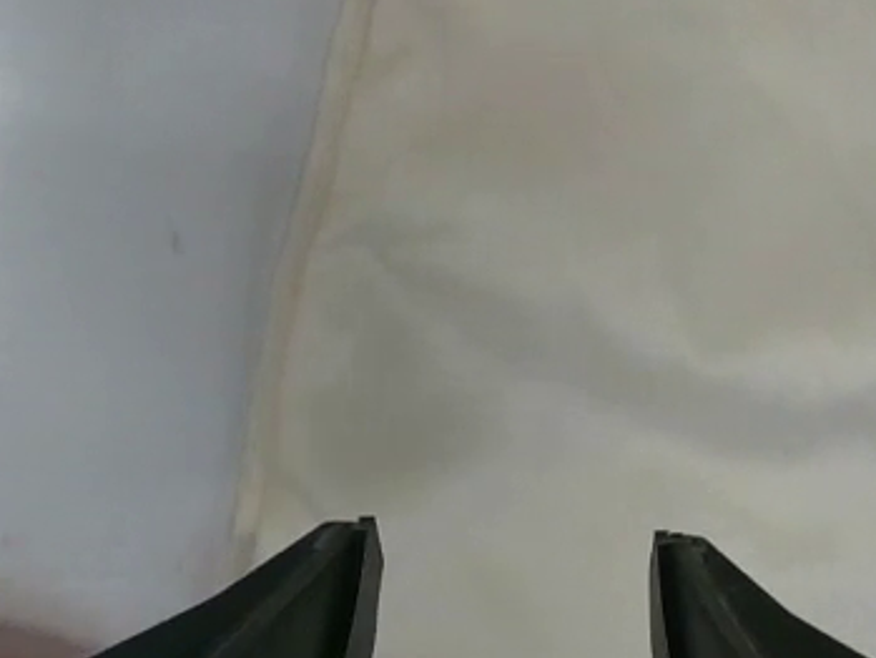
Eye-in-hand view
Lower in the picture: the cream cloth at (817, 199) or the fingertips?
The fingertips are lower in the picture.

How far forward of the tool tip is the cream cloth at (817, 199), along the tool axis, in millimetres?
The cream cloth at (817, 199): 204 millimetres.

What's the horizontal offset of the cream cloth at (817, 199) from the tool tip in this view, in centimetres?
My estimate is 9.9 centimetres to the right.

